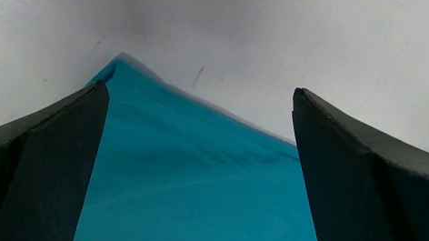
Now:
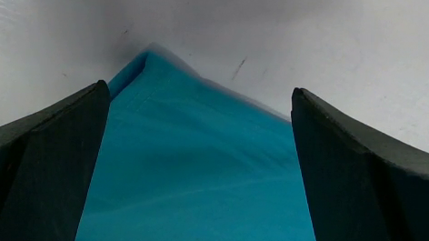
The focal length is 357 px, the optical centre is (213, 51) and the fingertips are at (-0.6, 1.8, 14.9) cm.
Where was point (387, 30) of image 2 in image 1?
[326, 42]
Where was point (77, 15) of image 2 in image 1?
[57, 28]
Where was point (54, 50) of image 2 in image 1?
[37, 58]
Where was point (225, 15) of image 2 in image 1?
[185, 29]
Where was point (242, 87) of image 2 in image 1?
[202, 93]
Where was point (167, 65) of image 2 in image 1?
[134, 71]
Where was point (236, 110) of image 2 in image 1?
[199, 113]
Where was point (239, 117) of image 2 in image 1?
[200, 120]
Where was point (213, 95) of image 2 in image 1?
[176, 99]
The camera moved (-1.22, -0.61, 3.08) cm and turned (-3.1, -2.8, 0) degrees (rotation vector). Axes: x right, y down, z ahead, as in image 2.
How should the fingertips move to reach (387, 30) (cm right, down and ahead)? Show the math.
Match in image 1: (326, 42)
Lens distortion: small
Corrected for the turn = (326, 42) rotated by (3.1, 2.8, 0) degrees = (346, 22)
Disparity in x = 346 - 387 = -41 px
Pixels from centre = 346 - 213 = 133 px
Depth = (focal length * move right - pixels from centre * move ahead) / disparity = (357 * (-1.22) - 133 * 3.08) / (-41) = (-435.54 - 409.64) / (-41) = -845.18 / (-41) = 20.6 cm
Right of the camera ~ 10.2 cm
Down from the camera ~ -1.2 cm
From the fingertips = (right, down, depth) - fingertips = (10.2, -1.2, 20.6) - (-0.6, 1.8, 14.9) = (10.8, -3.0, 5.7) cm
Between the fingers? no
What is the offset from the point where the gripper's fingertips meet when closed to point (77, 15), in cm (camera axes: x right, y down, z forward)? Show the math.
Match in image 1: (57, 28)
Lens distortion: small
Corrected for the turn = (57, 28) rotated by (3.1, 2.8, 0) degrees = (77, 9)
Disparity in y = 9 - 15 = -6 px, too small to triangulate
Depth by eye ~ 15.4 cm
Right of the camera = (x - centre x) * depth / focal length = (77 - 213) * 15.4 / 357 = -5.9 cm
Down from the camera = (y - centre y) * depth / focal length = (15 - 51) * 15.4 / 357 = -1.6 cm
From the fingertips = (right, down, depth) - fingertips = (-5.9, -1.6, 15.4) - (-0.6, 1.8, 14.9) = (-5.3, -3.4, 0.5) cm
Between the fingers? no
